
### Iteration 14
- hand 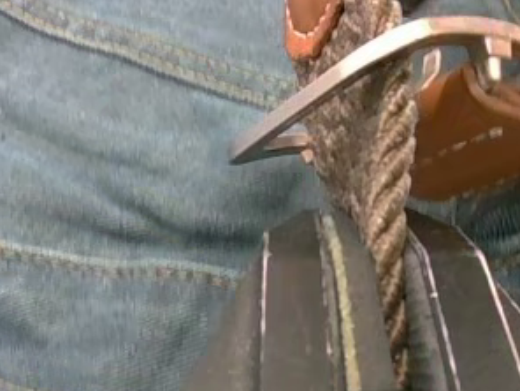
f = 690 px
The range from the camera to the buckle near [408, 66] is 8.2 cm.
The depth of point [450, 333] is 6.1 cm.
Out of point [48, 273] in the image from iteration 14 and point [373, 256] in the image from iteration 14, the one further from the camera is point [48, 273] in the image from iteration 14.
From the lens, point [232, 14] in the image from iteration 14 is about 18.7 cm away.

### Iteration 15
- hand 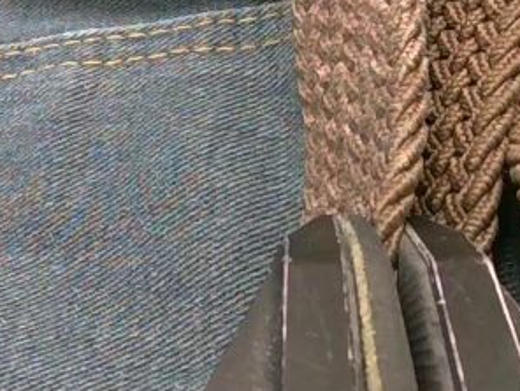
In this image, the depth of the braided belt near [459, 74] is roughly 9.2 cm.
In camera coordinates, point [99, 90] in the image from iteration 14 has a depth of 17.8 cm.
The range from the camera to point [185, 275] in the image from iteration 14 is 13.5 cm.

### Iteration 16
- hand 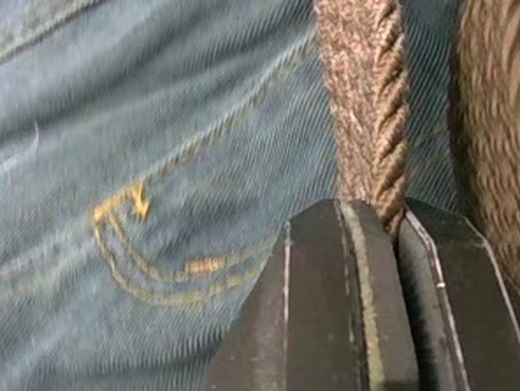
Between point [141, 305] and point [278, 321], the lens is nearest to point [278, 321].
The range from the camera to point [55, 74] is 19.8 cm.
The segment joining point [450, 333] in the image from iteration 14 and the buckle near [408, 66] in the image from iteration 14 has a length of 3.5 cm.
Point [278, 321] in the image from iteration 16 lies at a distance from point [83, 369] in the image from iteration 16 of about 10.4 cm.
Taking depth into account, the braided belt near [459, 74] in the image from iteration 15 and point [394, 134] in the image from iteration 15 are 1.6 cm apart.
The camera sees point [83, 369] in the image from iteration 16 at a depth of 15.7 cm.
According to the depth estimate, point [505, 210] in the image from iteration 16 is 8.7 cm from the camera.
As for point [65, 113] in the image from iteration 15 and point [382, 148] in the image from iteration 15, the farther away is point [65, 113] in the image from iteration 15.
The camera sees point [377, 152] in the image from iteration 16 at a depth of 8.3 cm.
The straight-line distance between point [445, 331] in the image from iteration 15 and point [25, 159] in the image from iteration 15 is 8.4 cm.
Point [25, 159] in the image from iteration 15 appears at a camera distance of 12.2 cm.
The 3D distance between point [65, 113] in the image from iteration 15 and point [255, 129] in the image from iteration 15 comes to 3.5 cm.
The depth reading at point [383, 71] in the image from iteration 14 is 8.2 cm.
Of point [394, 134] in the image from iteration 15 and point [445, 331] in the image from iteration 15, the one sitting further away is point [394, 134] in the image from iteration 15.
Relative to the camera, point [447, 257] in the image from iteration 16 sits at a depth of 7.0 cm.
